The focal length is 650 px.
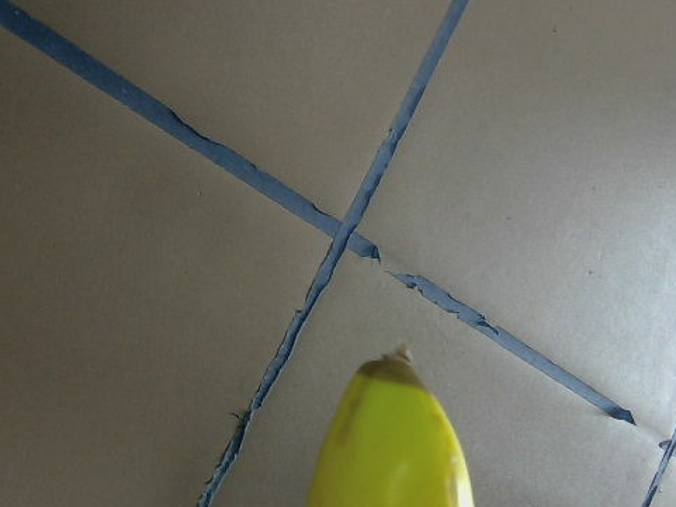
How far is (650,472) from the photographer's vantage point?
55.4 cm

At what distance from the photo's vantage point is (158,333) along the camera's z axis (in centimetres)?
30.8

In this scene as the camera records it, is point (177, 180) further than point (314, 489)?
Yes

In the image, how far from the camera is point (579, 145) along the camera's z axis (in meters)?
0.447

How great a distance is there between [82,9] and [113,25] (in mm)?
14

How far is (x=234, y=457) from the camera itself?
0.340 meters

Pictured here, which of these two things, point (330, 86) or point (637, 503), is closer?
point (330, 86)

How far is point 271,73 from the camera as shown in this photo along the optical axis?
0.319 metres

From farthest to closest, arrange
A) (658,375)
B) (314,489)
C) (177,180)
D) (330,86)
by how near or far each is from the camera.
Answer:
(658,375), (330,86), (177,180), (314,489)

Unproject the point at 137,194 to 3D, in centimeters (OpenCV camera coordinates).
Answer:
(-9.1, -2.7, 29.3)

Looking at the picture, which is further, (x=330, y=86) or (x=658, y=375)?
(x=658, y=375)

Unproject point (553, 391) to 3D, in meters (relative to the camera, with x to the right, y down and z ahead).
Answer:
(0.154, 0.099, 0.471)

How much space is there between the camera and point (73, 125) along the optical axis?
0.902ft

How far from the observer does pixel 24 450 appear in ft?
0.928

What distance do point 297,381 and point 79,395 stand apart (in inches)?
4.43

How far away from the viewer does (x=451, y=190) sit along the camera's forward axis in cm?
39.2

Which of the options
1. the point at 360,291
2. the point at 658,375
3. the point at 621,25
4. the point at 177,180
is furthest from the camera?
the point at 658,375

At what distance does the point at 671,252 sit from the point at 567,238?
127 millimetres

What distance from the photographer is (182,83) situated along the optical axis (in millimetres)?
297

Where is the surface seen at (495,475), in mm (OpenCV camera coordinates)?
(108, 152, 450)

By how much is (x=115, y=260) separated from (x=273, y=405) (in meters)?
0.116

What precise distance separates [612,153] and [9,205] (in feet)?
1.275

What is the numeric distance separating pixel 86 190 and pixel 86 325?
2.36 inches
